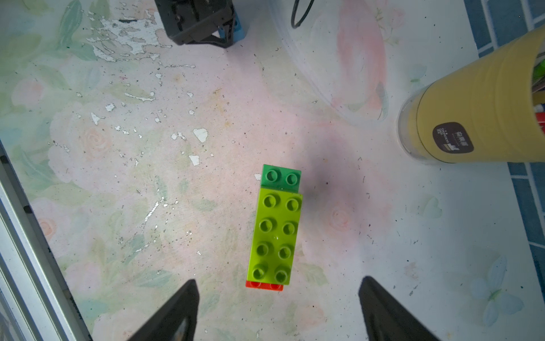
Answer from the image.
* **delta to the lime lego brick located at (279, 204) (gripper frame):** Right by 2 mm / up by 1 mm / forward by 65 mm
